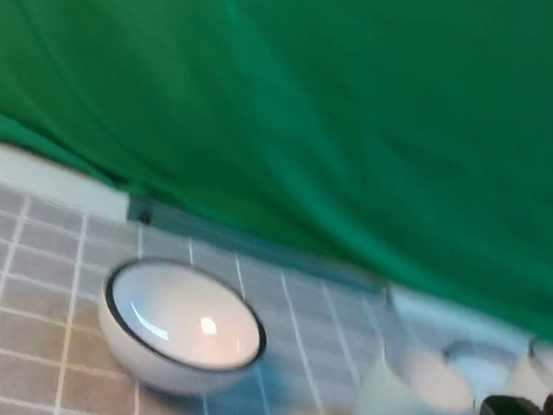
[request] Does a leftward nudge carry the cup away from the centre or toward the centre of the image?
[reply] Toward the centre
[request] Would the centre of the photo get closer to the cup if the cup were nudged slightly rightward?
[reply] No
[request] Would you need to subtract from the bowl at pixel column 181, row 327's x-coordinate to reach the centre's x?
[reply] No
